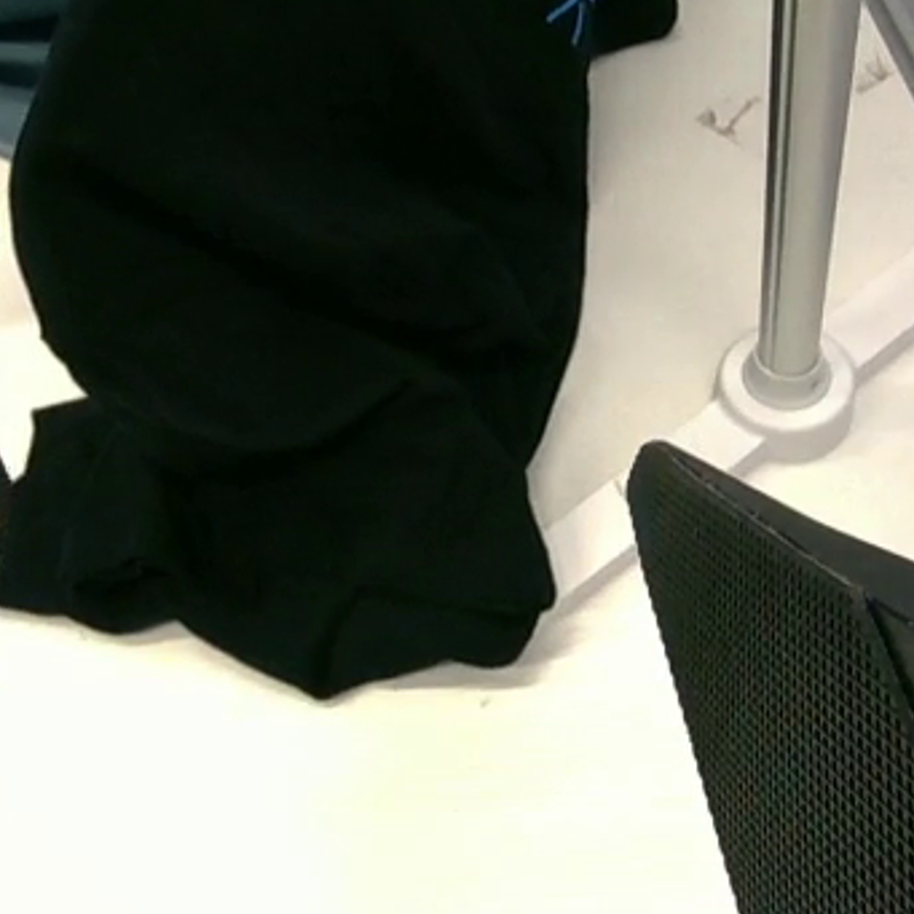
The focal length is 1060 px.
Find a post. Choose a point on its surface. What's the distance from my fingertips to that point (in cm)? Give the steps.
Where the fingertips would meet: at (319, 441), depth ≈ 14.9 cm
Post: at (818, 103), depth ≈ 32.0 cm
Ahead = object depth − fingertip depth = 32.0 − 14.9 = 17.1 cm
Right of the fingertips ≈ 15.1 cm
Down from the fingertips ≈ -8.2 cm
Total distance = √(ahead² + right² + down²) = √(17.1² + 15.1² + (-8.2)²) = 24.2 cm
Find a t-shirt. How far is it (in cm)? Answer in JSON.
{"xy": [298, 175], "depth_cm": 38.9}
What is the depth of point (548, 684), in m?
0.447
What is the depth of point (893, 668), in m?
0.080
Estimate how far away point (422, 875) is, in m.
0.419
